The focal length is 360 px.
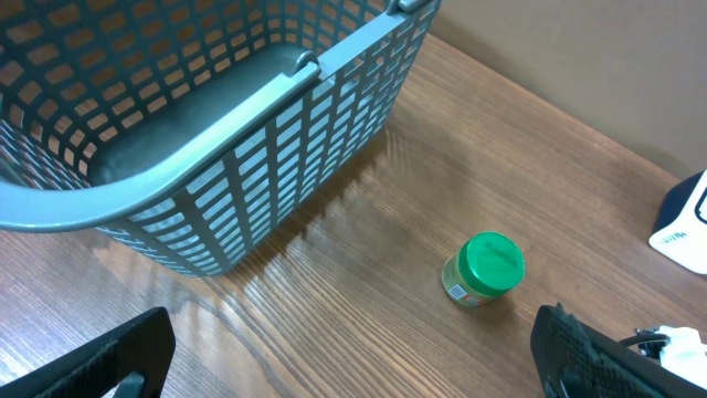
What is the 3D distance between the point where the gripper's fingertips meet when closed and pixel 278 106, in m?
0.144

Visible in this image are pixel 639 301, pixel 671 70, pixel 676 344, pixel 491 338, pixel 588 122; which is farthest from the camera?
pixel 588 122

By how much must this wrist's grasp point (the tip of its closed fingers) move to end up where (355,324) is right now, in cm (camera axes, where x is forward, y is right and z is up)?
(31.8, 0.2, -11.0)

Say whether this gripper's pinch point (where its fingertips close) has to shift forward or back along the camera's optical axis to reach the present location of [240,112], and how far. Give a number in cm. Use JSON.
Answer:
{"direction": "forward", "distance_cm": 9.6}

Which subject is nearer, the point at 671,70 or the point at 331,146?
the point at 331,146

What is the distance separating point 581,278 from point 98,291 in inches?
23.47

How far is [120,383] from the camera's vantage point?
0.078 metres

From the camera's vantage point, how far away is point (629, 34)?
1.670 ft

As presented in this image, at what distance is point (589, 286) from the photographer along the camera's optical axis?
47.3 centimetres

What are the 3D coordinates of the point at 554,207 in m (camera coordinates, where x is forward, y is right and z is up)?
(0.529, 0.296, -0.011)

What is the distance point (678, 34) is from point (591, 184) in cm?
22.2

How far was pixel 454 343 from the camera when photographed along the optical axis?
416mm

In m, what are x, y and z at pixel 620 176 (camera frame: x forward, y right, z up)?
(0.575, 0.430, 0.038)

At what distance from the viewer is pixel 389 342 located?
408mm

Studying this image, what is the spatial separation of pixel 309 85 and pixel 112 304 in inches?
13.60

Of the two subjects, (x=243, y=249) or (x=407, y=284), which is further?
(x=407, y=284)

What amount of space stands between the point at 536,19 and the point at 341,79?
18.31 inches

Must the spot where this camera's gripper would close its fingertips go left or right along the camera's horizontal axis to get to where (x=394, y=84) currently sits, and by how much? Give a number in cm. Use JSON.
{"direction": "right", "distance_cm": 4.7}

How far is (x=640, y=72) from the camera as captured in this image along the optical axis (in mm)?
532

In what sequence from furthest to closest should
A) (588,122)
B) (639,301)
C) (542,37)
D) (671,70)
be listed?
(588,122) → (542,37) → (671,70) → (639,301)

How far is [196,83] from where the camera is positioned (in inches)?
20.56

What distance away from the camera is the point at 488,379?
402 millimetres

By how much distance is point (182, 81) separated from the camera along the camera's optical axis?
49.9 cm

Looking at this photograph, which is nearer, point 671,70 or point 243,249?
point 243,249

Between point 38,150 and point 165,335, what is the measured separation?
1.110 feet

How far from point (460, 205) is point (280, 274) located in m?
0.265

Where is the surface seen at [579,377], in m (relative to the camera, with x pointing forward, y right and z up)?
(0.077, 0.049, -0.038)
